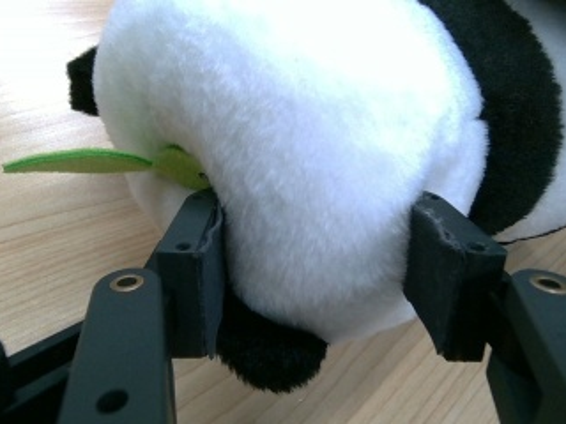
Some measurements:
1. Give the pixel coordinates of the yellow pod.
No yellow pod in view
2. Quick one: depth of the panda at [296, 151] (cm)? Round it. Don't use digits.
Eight centimetres
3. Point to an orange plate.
Not in this picture
